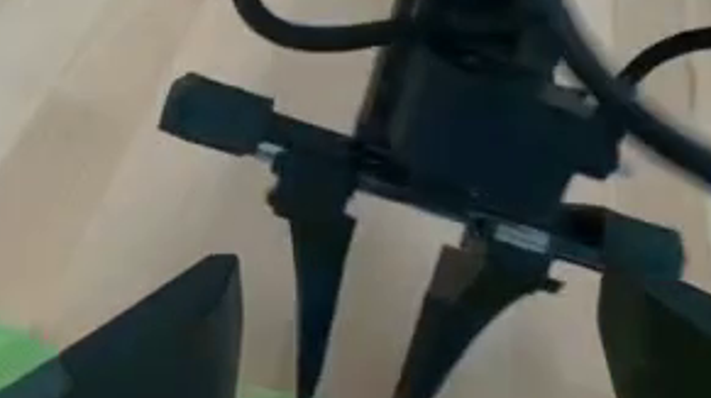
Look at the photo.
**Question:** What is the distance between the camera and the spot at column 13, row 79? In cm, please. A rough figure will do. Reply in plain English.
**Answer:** It's about 37 centimetres away.

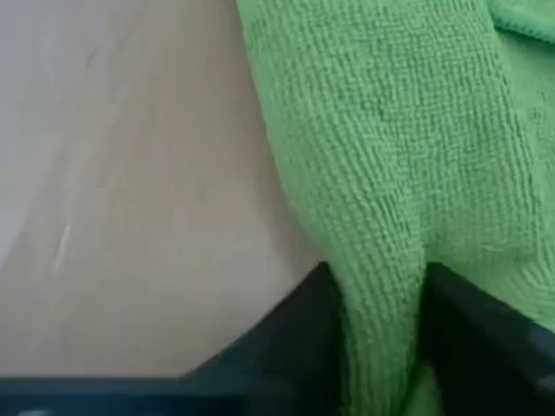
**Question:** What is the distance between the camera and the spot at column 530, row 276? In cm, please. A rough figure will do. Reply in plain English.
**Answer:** It's about 11 centimetres away.

